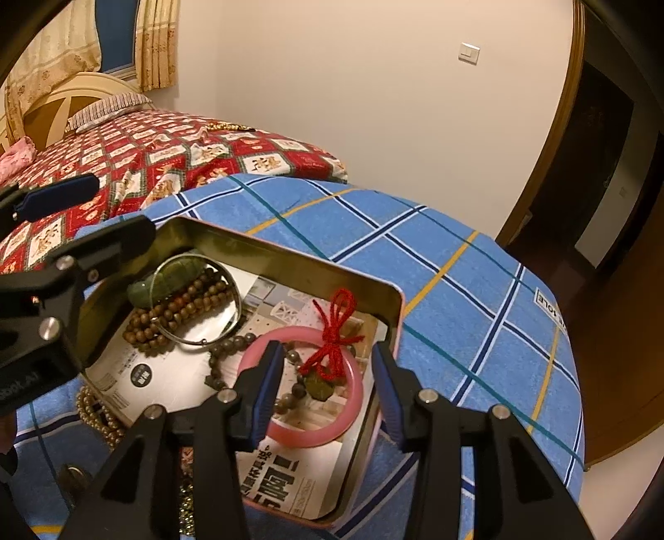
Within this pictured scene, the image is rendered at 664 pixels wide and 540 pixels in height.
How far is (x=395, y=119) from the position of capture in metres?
1.01

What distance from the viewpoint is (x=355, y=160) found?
129.4cm

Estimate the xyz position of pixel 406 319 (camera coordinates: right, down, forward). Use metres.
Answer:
(0.066, 0.029, 0.198)

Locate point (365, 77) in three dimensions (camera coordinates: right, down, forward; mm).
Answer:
(208, -1031, 954)

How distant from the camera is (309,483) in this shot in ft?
0.36

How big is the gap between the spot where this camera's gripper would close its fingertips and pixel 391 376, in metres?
0.05

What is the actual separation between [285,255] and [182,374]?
110mm

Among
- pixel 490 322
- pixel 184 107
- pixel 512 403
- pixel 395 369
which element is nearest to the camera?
pixel 395 369

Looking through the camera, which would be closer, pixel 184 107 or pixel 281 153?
pixel 281 153

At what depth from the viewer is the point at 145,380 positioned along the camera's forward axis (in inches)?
5.23

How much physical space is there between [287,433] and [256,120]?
1.99 metres

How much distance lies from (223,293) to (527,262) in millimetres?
2182

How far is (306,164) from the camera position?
16.82 inches

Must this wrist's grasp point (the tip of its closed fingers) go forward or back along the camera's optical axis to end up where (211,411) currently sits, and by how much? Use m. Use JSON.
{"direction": "back", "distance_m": 0.062}

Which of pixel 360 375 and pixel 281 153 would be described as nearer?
pixel 360 375

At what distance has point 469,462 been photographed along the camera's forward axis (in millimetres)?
119

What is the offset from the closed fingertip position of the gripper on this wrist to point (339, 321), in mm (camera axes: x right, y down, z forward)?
(8, -12, 28)

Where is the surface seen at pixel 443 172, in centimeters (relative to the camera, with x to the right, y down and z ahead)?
(56.4, -52.4, 102.4)

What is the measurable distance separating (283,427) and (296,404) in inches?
0.81

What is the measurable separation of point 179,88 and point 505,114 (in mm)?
2284

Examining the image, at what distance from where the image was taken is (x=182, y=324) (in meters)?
0.17

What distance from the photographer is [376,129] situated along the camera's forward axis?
1.11 m

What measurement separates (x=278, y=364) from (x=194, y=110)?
8.091 feet

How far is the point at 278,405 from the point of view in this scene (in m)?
0.14

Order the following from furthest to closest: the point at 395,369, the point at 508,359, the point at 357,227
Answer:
the point at 357,227
the point at 508,359
the point at 395,369

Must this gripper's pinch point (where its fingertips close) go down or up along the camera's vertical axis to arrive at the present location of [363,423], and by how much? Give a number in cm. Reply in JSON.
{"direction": "down", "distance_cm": 5.0}

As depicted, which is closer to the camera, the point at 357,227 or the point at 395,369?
the point at 395,369
